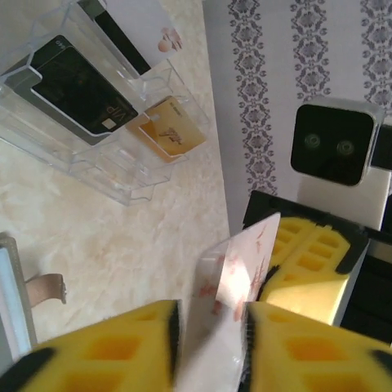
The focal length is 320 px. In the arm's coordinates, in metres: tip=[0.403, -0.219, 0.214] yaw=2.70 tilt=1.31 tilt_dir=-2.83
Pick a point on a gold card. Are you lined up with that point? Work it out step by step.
Gold card: pixel (170, 126)
Spot straight below the gripper: (212, 315)
Offset right in the picture ≈ 0.171 m (measured in the arm's xy plane; from this camera angle, the point appears left of the landing spot)
Offset up in the picture ≈ 0.168 m
Picture right, in the arm's axes = (cos(yaw), sin(yaw)) = (cos(2.70), sin(2.70)) = (-0.904, 0.427)
Picture up, in the arm's axes = (-sin(yaw), cos(yaw)) = (-0.427, -0.904)
Move = offset right · picture right + offset up · picture up = 0.171 · (-0.904, 0.427) + 0.168 · (-0.427, -0.904) = (-0.226, -0.079) m
Target = tip + move = (0.403, -0.219) + (-0.226, -0.079) = (0.177, -0.298) m
Length of the move = √((-0.226)² + (-0.079)²) = 0.239 m
Lined up (within 0.02 m)? 0.239 ≥ 0.02, so no
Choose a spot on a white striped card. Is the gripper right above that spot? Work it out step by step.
White striped card: pixel (130, 28)
Spot straight below the gripper: (212, 315)
Offset right in the picture ≈ 0.075 m (measured in the arm's xy plane; from this camera angle, the point appears left of the landing spot)
Offset up in the picture ≈ 0.202 m
Picture right, in the arm's axes = (cos(yaw), sin(yaw)) = (cos(2.70), sin(2.70)) = (-0.904, 0.427)
Picture up, in the arm's axes = (-sin(yaw), cos(yaw)) = (-0.427, -0.904)
Move = offset right · picture right + offset up · picture up = 0.075 · (-0.904, 0.427) + 0.202 · (-0.427, -0.904) = (-0.154, -0.151) m
Target = tip + move = (0.403, -0.219) + (-0.154, -0.151) = (0.249, -0.370) m
Length of the move = √((-0.154)² + (-0.151)²) = 0.216 m
Lined up (within 0.02 m)? 0.216 ≥ 0.02, so no
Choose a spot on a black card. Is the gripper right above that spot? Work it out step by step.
Black card: pixel (86, 93)
Spot straight below the gripper: (212, 315)
Offset right in the picture ≈ 0.076 m (measured in the arm's xy plane; from this camera angle, the point appears left of the landing spot)
Offset up in the picture ≈ 0.152 m
Picture right, in the arm's axes = (cos(yaw), sin(yaw)) = (cos(2.70), sin(2.70)) = (-0.904, 0.427)
Picture up, in the arm's axes = (-sin(yaw), cos(yaw)) = (-0.427, -0.904)
Move = offset right · picture right + offset up · picture up = 0.076 · (-0.904, 0.427) + 0.152 · (-0.427, -0.904) = (-0.134, -0.105) m
Target = tip + move = (0.403, -0.219) + (-0.134, -0.105) = (0.269, -0.324) m
Length of the move = √((-0.134)² + (-0.105)²) = 0.170 m
Lined up (within 0.02 m)? 0.170 ≥ 0.02, so no
